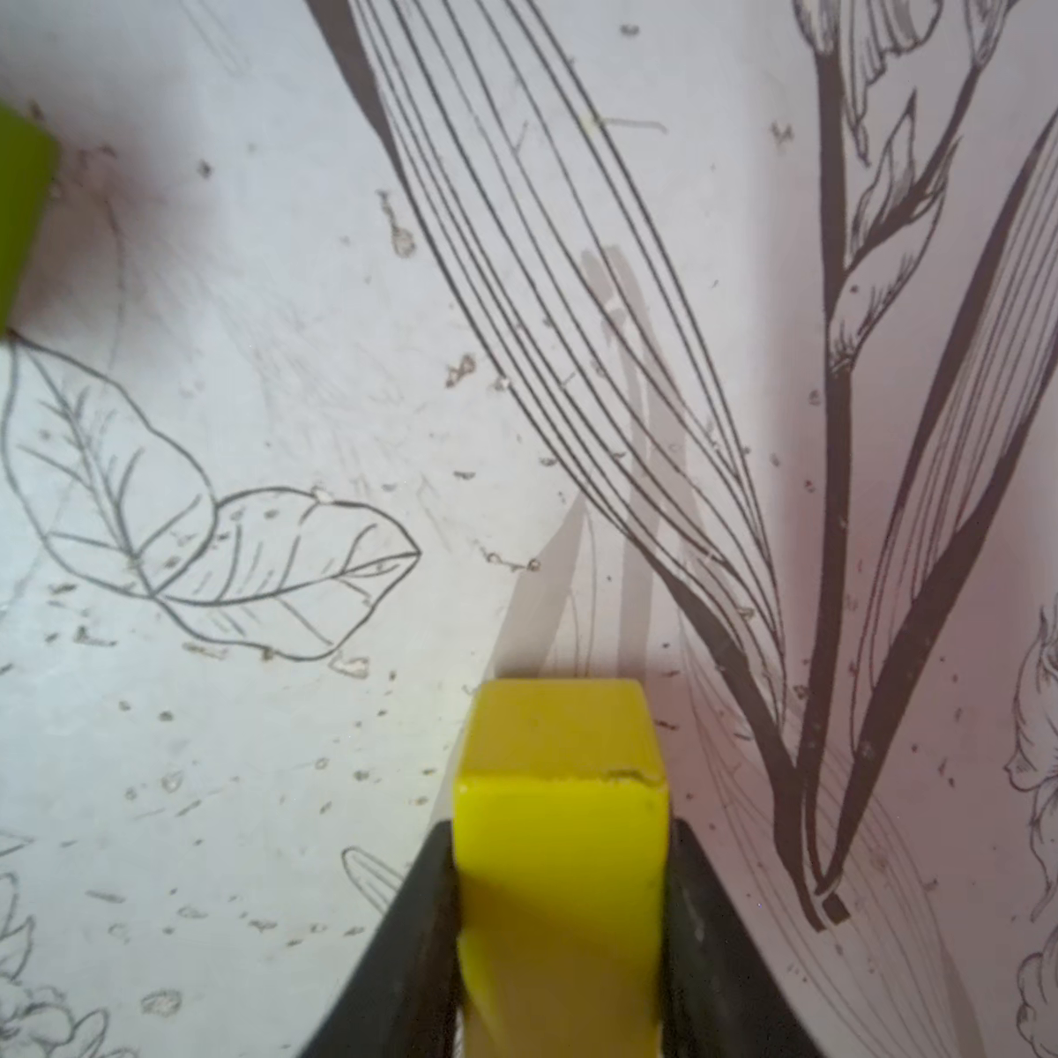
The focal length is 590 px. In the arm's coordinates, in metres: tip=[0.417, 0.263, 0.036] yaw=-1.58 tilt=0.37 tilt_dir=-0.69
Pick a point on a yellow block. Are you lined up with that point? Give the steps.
Yellow block: pixel (564, 809)
Going straight down, the gripper lands at: (563, 857)
Gap right in the image ≈ -0.002 m
Gap up in the image ≈ 0.015 m
Image right, in the arm's axes = (cos(yaw), sin(yaw)) = (cos(-1.58), sin(-1.58)) = (-0.009, -1.000)
Image up, in the arm's axes = (-sin(yaw), cos(yaw)) = (1.000, -0.009)
Move = gap right × image right + gap up × image up = -0.002 × (-0.009, -1.000) + 0.015 × (1.000, -0.009) = (0.015, 0.002) m
Goal = tip + move = (0.417, 0.263) + (0.015, 0.002) = (0.432, 0.265) m
Length of the move = √(0.015² + 0.002²) = 0.015 m
Lined up (within 0.02 m)? 0.015 < 0.02, so yes
